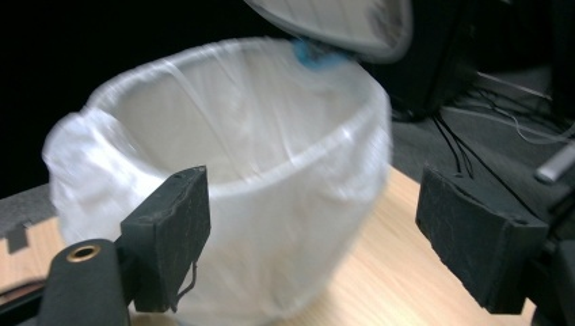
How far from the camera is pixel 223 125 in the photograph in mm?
346

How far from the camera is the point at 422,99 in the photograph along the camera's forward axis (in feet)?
5.165

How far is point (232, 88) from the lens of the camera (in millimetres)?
325

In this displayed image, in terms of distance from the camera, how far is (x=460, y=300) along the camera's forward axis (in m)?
0.347

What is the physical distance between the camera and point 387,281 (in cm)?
36.4

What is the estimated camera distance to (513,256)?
0.064m

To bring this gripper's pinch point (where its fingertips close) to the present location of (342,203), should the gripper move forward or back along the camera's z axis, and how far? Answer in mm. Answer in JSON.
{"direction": "forward", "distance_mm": 93}

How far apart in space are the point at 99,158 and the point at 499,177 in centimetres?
159.6

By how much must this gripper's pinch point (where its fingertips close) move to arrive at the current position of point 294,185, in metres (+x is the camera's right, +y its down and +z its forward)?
(-0.004, 0.007, 0.061)

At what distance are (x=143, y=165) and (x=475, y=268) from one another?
16.2 cm

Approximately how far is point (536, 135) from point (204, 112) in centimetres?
190.7

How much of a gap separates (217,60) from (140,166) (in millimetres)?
174

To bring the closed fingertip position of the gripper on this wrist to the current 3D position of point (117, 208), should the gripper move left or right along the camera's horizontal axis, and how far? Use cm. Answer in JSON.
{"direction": "left", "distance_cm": 10.5}

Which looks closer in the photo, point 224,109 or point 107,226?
point 107,226

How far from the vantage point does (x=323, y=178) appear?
18.8 centimetres

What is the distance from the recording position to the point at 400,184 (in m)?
0.490

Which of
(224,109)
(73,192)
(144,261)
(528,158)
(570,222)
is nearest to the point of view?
(144,261)

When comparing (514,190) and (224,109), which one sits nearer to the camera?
(224,109)

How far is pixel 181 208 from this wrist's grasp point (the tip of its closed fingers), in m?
0.052

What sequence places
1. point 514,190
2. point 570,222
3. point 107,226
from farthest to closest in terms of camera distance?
point 514,190, point 570,222, point 107,226

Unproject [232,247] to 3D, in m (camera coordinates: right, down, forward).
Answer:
(-0.033, 0.051, 0.177)

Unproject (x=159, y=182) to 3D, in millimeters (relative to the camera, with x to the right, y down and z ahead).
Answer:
(-67, 10, 154)

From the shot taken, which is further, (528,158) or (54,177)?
(528,158)

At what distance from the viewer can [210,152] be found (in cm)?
35.7

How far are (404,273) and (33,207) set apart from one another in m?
1.412

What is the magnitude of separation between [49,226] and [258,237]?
408 millimetres

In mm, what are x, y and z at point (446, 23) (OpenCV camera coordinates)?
(709, -616, 1298)
